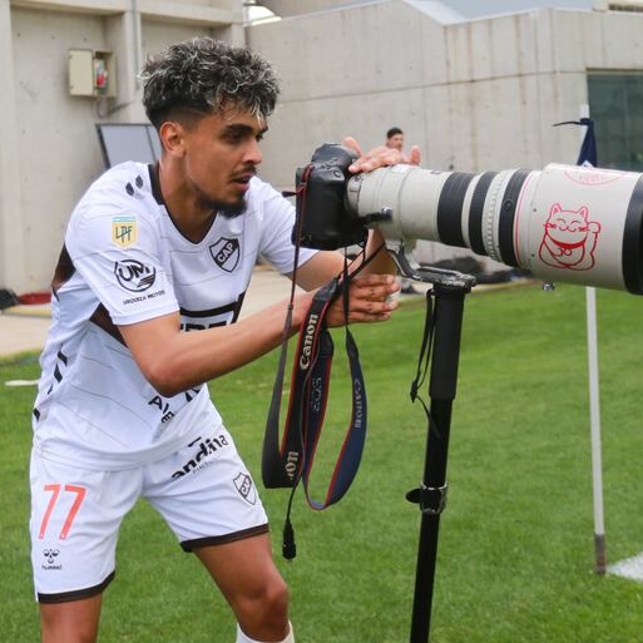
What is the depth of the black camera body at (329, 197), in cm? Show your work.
Opposite edges: (331, 143), (331, 250)
Physical size ≈ 24.5 cm
Apparent size = 250 − 143 = 107 px
Focal length ≈ 1210 px
Distance from the camera = focal length × physical size / apparent size = 1210 × 24.5 / 107 = 277.1 cm
